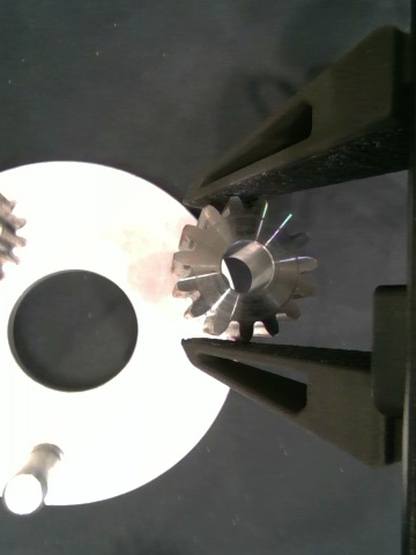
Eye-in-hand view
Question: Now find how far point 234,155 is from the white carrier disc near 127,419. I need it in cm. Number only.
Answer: 10.8

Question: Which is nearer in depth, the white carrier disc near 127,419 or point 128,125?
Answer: white carrier disc near 127,419

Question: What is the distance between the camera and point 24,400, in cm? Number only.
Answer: 14.1

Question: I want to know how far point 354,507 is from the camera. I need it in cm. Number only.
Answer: 16.9

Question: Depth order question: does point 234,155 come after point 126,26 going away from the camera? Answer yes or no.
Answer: No.

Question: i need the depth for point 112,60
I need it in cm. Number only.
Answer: 17.3

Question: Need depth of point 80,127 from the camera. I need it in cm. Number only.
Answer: 16.6

